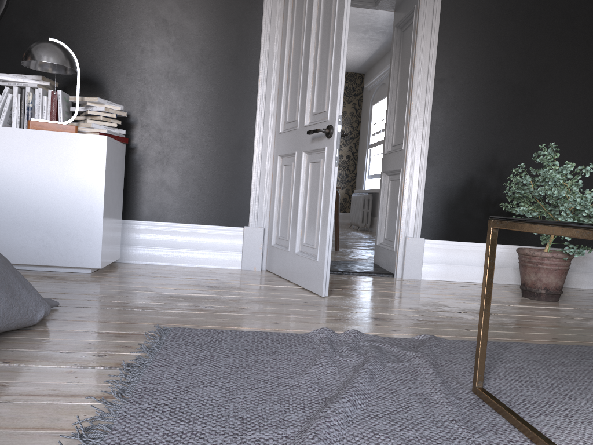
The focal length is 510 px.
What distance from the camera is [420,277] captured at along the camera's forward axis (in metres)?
4.16

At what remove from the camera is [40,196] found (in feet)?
10.5

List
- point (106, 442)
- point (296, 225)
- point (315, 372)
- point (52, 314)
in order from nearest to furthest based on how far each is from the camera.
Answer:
point (106, 442) → point (315, 372) → point (52, 314) → point (296, 225)

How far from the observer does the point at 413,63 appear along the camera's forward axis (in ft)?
13.5

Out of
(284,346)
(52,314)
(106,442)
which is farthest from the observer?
(52,314)

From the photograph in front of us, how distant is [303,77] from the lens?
11.4 feet

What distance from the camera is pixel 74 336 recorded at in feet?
6.31

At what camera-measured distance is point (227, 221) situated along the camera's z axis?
3994 mm

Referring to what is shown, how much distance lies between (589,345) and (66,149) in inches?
121

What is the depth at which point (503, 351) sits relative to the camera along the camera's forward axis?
2136mm

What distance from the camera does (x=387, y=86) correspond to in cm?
1108

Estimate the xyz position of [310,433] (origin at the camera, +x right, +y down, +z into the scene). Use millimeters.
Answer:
(33, 469, 1202)

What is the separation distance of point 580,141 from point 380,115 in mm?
7422

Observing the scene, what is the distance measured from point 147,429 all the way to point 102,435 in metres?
0.10

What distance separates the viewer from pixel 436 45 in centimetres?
407

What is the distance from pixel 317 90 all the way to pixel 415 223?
144 centimetres

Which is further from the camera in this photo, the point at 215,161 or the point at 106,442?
the point at 215,161

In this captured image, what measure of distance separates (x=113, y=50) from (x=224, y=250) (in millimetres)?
1700

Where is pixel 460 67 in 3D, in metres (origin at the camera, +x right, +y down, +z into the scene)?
(1.31, -1.33, 4.12)

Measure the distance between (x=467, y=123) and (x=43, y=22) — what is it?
3317mm

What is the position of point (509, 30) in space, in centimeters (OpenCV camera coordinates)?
(173, -164, 415)

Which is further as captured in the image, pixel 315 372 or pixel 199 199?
pixel 199 199

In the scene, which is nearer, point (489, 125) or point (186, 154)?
point (186, 154)
